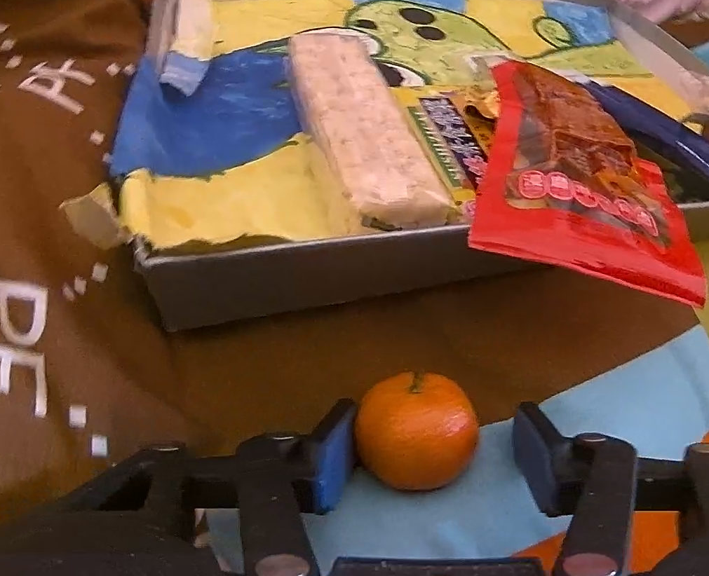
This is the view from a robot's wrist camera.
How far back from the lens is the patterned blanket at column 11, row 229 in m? 0.119
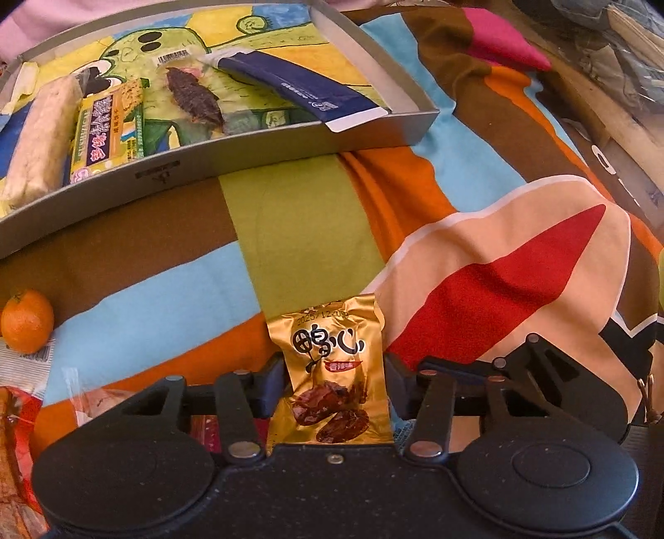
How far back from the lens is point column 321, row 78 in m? 0.166
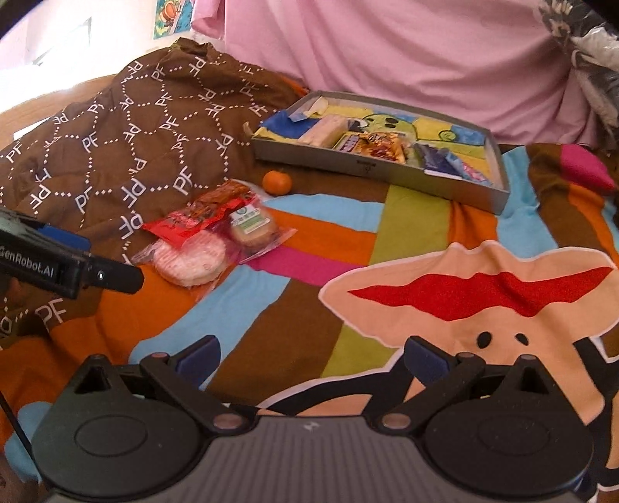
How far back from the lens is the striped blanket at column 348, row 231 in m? 0.304
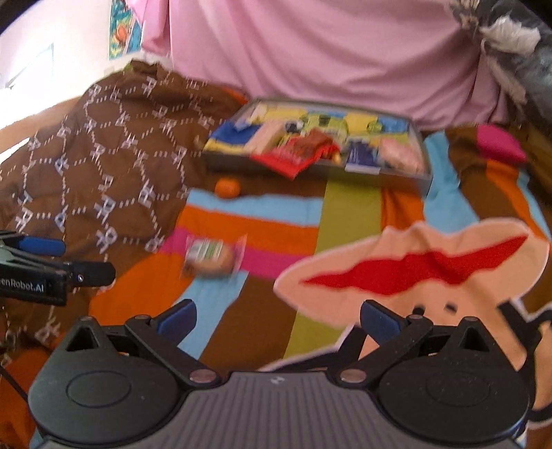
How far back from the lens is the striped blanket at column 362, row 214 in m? 0.314
